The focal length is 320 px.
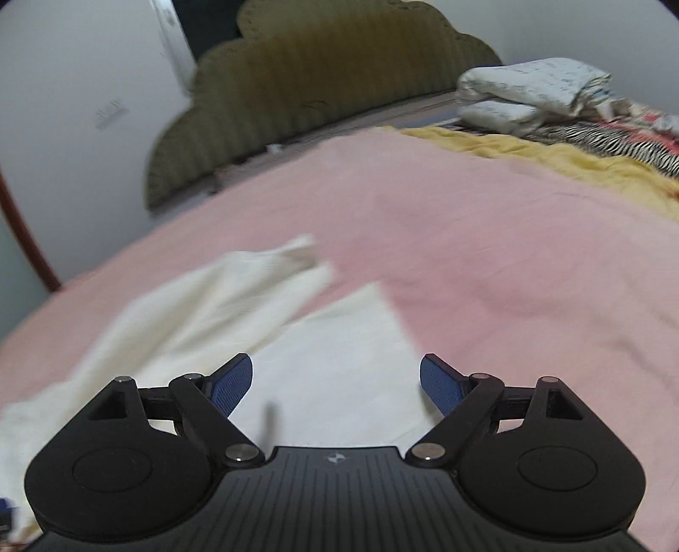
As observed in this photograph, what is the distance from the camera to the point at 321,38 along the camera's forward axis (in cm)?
109.7

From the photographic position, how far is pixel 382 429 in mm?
150

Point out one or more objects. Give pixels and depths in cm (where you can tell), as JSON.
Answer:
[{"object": "zebra-striped cloth", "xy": [615, 145]}, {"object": "yellow blanket", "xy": [552, 157], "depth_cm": 34.5}, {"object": "pants", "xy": [340, 361], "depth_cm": 19.5}, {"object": "pink bedspread", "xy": [488, 238], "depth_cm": 23.8}]

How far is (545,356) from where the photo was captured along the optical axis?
14.7 cm

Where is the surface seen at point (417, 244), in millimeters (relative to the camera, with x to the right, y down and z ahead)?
(67, -38, 266)

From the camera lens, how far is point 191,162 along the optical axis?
1222 millimetres

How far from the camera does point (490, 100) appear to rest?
1.937 feet

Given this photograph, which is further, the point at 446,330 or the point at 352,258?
the point at 352,258

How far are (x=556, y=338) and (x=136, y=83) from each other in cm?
164.6

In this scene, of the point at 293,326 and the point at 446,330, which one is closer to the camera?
the point at 446,330

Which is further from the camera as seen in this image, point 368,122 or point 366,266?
point 368,122

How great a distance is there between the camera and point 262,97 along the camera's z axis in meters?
1.17

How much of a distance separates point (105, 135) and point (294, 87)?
92.0 cm

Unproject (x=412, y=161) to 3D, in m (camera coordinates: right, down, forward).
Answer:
(0.107, -0.187, 0.432)

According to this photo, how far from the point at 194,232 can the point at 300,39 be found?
115.0 centimetres

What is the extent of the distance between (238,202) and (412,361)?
485 millimetres

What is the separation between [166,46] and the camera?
0.95 metres

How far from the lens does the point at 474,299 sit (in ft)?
0.65
